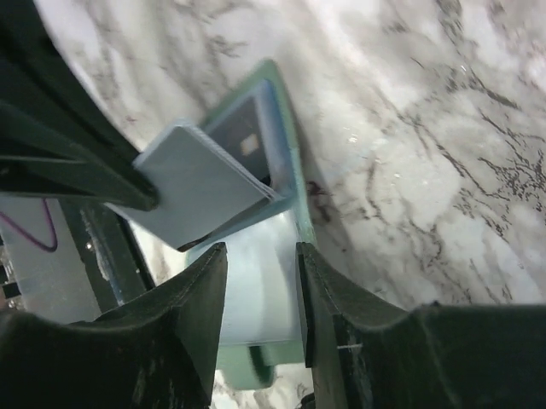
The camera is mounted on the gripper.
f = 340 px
In the comparison between the spot at <165, 346> and the spot at <483, 169>, the closer to the camera is the spot at <165, 346>.
From the spot at <15, 277> to the spot at <244, 233> it is 763 millimeters.
Measured from the camera, the spot at <440, 267> is 150 millimeters away.
Along the camera's viewing axis, the spot at <244, 233> is 169 millimeters out.
As far as I can tell, the spot at <252, 190> is 156 millimeters from the camera.
